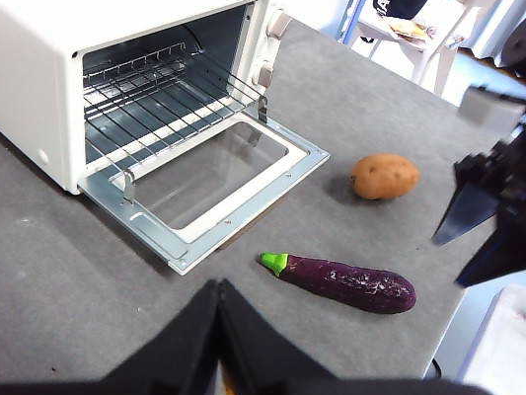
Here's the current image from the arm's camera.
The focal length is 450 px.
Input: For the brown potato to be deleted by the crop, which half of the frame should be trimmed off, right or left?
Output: Right
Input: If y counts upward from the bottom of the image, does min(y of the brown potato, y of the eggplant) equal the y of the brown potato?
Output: No
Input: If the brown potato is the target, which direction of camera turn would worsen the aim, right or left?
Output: Left
